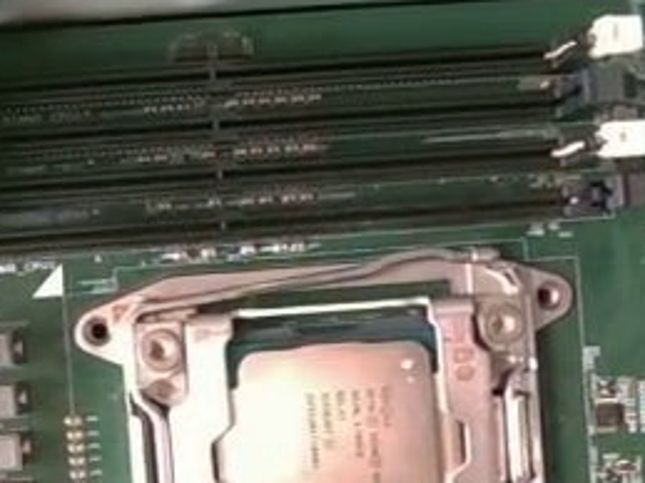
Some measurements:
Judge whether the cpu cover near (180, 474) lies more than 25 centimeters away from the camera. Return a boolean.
False
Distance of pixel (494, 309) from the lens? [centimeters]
20.3
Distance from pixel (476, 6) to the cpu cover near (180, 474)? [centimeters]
11.5
